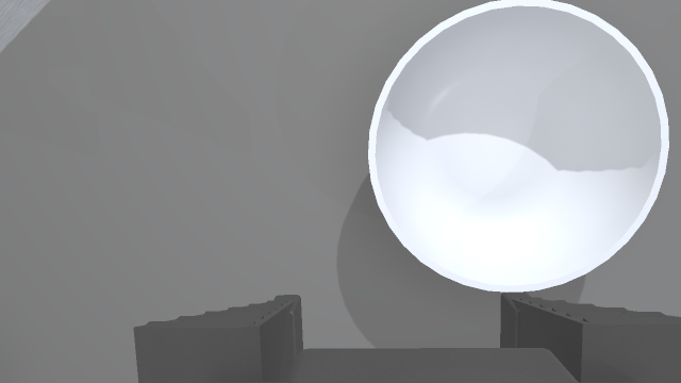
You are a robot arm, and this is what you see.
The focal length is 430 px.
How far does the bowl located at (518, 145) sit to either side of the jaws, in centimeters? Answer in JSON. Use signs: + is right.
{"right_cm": 6.2}
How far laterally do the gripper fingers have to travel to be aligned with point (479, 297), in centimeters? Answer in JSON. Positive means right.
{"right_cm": 4.7}
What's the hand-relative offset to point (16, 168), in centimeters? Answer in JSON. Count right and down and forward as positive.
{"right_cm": -19.7, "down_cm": -4.4, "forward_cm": 8.3}
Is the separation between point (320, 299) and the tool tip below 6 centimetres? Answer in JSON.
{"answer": false}
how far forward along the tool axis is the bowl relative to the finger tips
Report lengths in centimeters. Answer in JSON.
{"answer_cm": 7.6}
